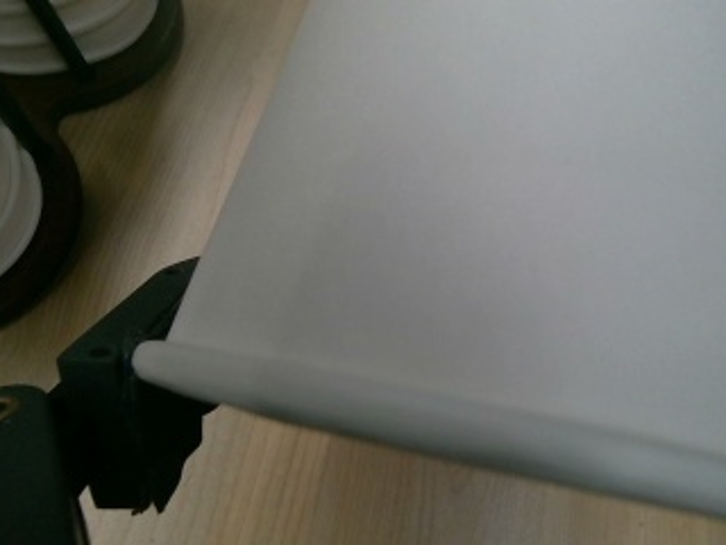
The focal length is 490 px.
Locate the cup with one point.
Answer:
(518, 205)

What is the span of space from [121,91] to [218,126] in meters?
0.04

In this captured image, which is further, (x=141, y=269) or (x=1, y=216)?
(x=141, y=269)

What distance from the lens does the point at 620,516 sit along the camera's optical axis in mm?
190

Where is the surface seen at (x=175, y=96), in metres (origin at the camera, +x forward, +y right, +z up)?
(0.216, -0.081, 0.076)

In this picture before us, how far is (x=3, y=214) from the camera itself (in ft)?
0.52

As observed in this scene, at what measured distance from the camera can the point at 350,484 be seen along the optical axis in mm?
179

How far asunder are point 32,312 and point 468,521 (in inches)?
6.91

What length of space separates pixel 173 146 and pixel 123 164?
21 mm

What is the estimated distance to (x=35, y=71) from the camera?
19.3cm

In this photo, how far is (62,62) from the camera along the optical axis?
0.628 ft

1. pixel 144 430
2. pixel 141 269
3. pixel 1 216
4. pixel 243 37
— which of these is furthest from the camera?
pixel 243 37

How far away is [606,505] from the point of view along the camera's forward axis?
190 millimetres

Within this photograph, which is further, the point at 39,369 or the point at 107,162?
the point at 107,162

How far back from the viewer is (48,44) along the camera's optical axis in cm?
18.2

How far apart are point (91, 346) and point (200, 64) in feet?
0.61

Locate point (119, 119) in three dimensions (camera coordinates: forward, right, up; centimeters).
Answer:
(20.8, -10.1, 6.4)

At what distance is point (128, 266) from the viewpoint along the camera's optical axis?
0.625 feet
